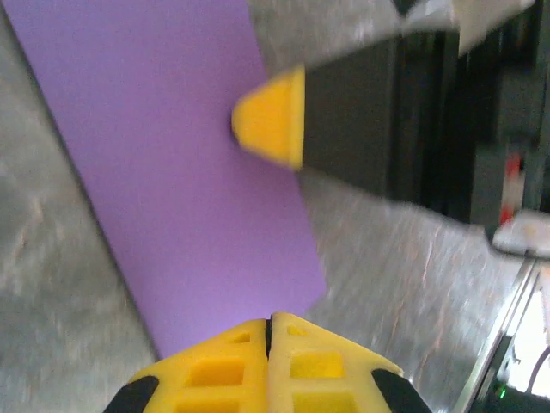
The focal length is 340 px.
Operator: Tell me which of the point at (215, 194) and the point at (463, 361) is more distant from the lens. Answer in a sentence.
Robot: From the camera's viewpoint, the farther of the point at (215, 194) and the point at (463, 361) is the point at (463, 361).
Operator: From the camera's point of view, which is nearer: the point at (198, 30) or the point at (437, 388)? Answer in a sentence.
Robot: Between the point at (198, 30) and the point at (437, 388), the lens is nearest to the point at (198, 30).
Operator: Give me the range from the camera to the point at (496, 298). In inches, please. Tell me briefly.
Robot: Measured from the camera, the point at (496, 298) is 16.1in away.
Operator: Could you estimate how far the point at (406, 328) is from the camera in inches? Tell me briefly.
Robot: From the lens, the point at (406, 328) is about 10.0in away.
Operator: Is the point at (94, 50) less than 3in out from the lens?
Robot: No
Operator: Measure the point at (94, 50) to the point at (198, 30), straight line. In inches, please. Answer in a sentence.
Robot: The Euclidean distance from the point at (94, 50) to the point at (198, 30) measures 1.7in.
